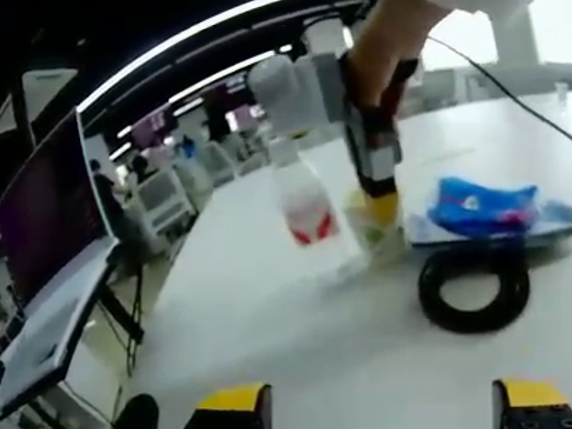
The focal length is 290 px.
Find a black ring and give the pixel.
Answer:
(473, 288)

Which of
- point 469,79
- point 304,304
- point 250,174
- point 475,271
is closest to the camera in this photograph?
point 475,271

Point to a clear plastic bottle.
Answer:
[304,204]

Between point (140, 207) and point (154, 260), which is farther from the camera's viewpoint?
point (154, 260)

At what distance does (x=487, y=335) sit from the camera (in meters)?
0.183

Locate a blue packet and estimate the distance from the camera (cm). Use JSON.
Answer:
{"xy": [491, 208], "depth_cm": 27.8}

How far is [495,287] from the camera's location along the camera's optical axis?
22.0cm

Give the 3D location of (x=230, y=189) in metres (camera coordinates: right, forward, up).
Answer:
(-0.213, 1.090, 0.095)

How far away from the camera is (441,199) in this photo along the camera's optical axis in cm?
32.7

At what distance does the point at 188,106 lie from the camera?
5.284 m

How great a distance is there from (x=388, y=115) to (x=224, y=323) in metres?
0.313

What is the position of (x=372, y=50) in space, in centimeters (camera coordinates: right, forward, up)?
(5.8, 20.4, 13.5)

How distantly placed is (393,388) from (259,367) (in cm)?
14.1

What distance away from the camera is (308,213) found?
299 millimetres

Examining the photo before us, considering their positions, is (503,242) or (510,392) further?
(503,242)

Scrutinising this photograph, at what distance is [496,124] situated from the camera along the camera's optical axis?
68.7 centimetres

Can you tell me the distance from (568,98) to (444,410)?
1548mm

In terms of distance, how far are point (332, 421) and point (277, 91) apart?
0.264 metres

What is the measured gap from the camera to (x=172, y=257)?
3.147 metres

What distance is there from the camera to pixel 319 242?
31.1 centimetres
